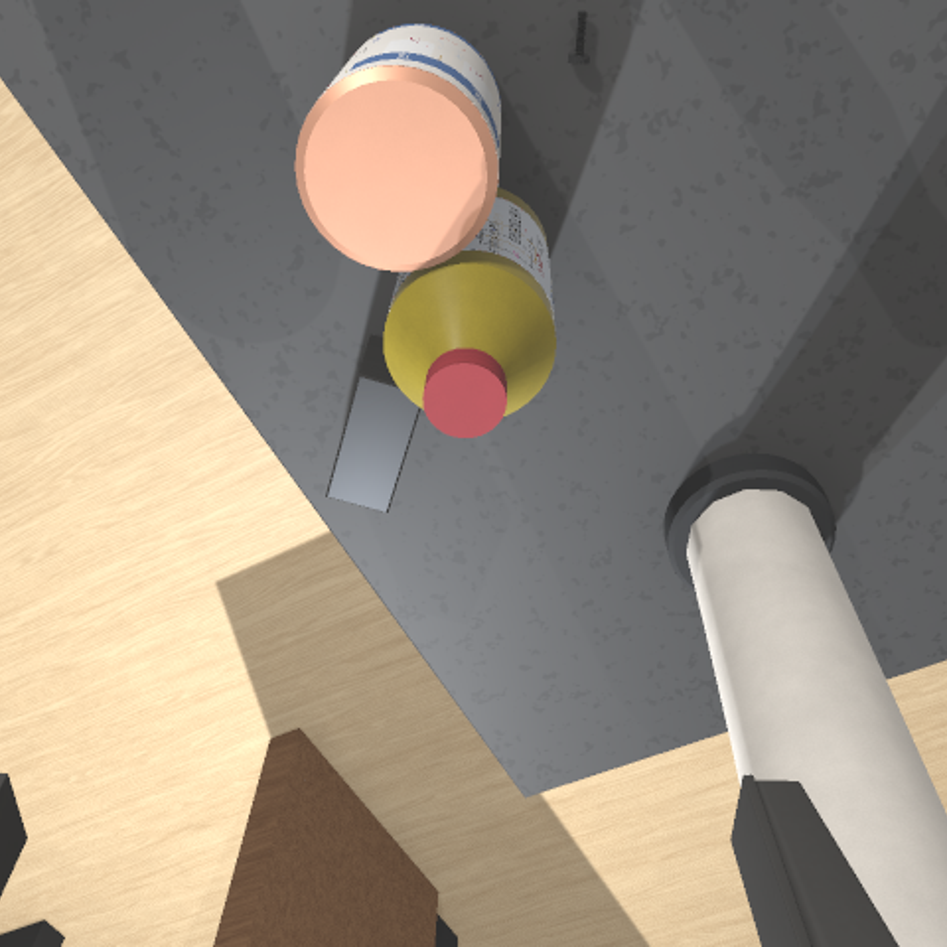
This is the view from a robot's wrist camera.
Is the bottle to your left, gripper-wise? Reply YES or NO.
NO

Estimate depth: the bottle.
about 36.8cm

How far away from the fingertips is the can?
about 27.7cm

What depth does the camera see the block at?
about 48.9cm

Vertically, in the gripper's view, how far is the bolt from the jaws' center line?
5.1cm up

